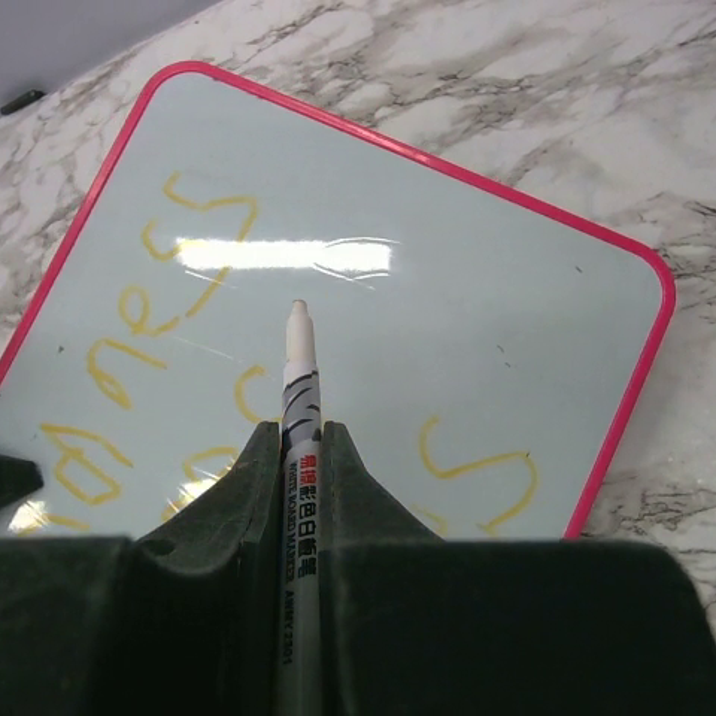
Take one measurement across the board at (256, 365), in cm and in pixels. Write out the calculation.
Physical size ≈ 27.7 cm
Opposite edges: (45, 278), (589, 504)
Size in pixels = sqrt((589 - 45)^2 + (504 - 278)^2) = 589 px
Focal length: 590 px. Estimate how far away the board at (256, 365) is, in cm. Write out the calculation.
Distance from the camera = focal length * physical size / size in pixels = 590 * 27.7 / 589 = 27.7 cm
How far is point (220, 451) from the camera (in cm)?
27.0
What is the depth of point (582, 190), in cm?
34.0
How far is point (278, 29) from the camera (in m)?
0.537
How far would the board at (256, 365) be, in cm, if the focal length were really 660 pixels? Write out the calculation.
Distance from the camera = focal length * physical size / size in pixels = 660 * 27.7 / 589 = 31.0 cm
